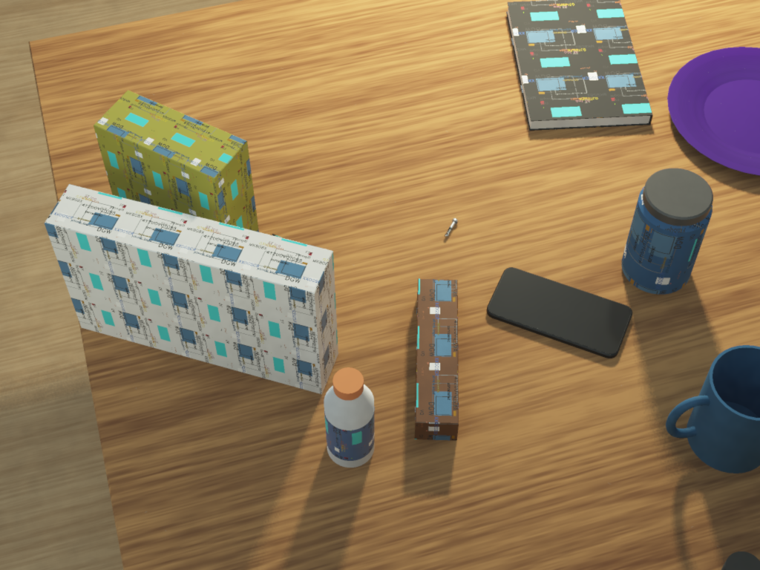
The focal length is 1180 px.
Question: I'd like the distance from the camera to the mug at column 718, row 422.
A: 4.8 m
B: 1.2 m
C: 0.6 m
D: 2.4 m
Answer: B

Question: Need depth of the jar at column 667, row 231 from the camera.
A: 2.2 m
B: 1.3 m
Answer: B

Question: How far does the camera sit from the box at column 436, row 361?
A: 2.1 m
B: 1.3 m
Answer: B

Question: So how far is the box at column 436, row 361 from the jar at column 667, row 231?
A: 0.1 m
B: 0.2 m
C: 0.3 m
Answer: C

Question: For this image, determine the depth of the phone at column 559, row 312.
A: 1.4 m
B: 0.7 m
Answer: A

